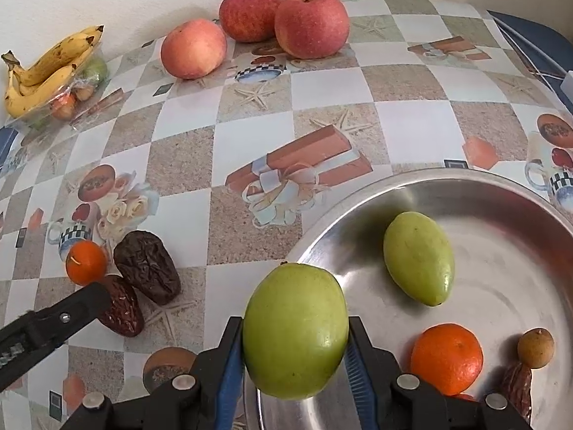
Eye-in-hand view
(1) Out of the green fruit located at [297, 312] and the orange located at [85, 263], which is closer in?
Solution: The green fruit
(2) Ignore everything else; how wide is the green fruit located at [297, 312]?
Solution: Around 37 mm
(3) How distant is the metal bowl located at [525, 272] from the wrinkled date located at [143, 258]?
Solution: Around 255 mm
